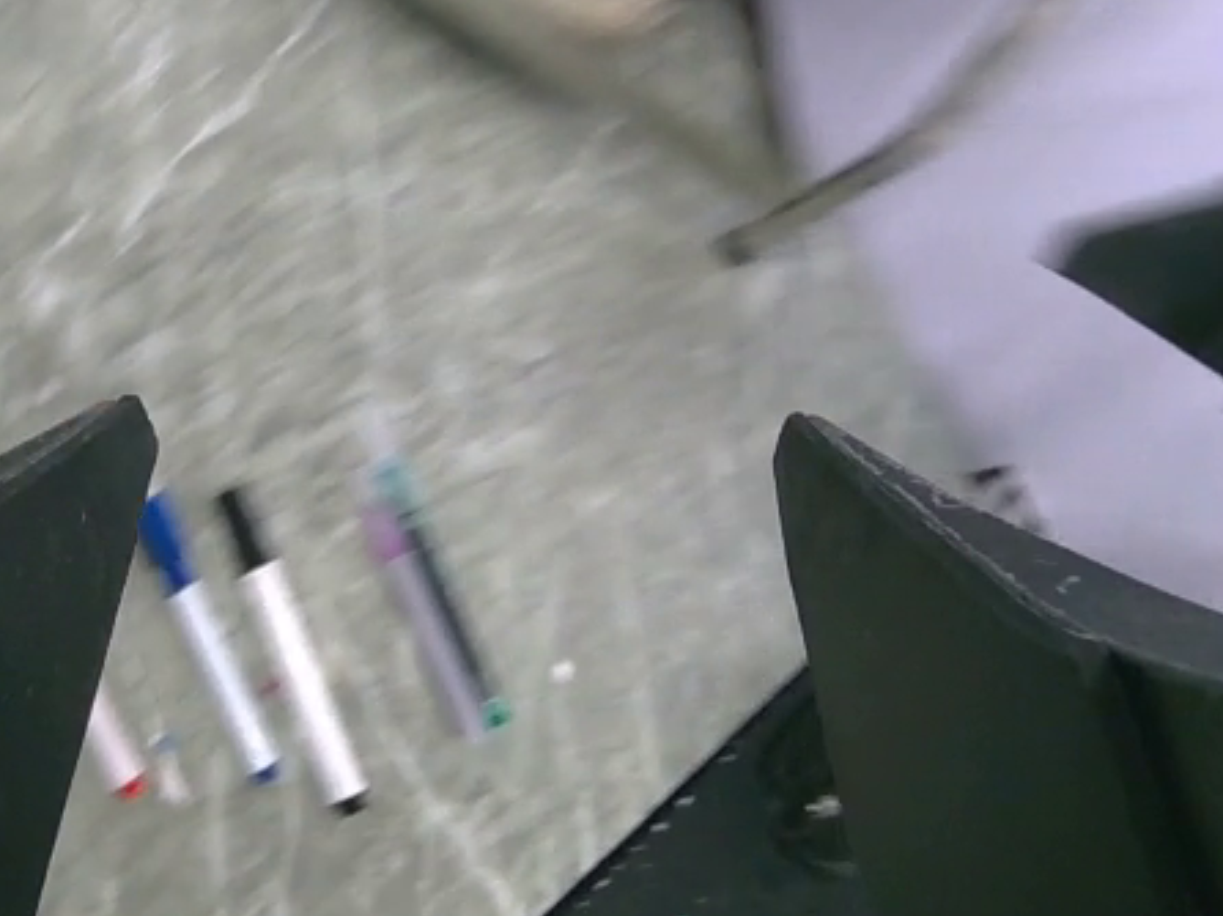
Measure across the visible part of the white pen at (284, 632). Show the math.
Real size ≈ 12.2 cm
Endpoints: (229, 492), (354, 811)
Apparent size = √((354 − 229)² + (811 − 492)²) = 343 px
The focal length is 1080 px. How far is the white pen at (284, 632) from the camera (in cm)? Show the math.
Depth = focal length × real size ÷ apparent size = 1080 × 12.2 ÷ 343 = 38.4 cm
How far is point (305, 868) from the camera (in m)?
0.366
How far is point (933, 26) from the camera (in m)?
0.764
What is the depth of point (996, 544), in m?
0.096
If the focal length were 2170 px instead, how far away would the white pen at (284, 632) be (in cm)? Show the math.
Depth = focal length × real size ÷ apparent size = 2170 × 12.2 ÷ 343 = 77.2 cm
